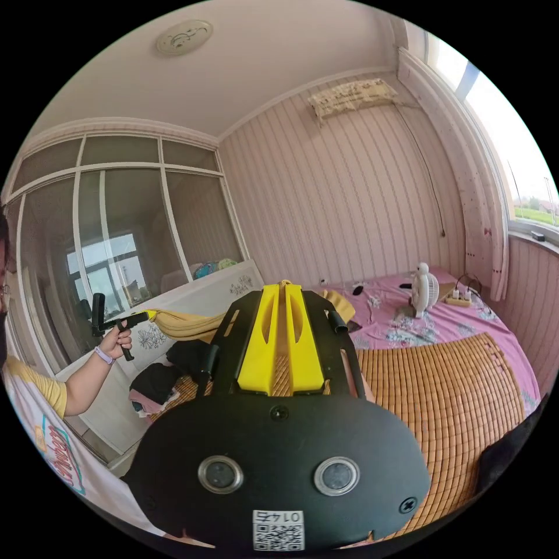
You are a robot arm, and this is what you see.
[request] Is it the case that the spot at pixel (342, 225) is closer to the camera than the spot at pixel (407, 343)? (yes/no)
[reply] No
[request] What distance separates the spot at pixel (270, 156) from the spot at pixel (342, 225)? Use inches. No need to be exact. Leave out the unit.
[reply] 47
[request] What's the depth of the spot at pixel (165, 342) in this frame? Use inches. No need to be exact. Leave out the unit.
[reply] 42
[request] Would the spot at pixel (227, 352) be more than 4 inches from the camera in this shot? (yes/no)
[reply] No
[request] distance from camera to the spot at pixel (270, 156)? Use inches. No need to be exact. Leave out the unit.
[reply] 63
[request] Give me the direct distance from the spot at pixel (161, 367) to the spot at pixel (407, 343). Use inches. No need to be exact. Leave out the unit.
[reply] 57
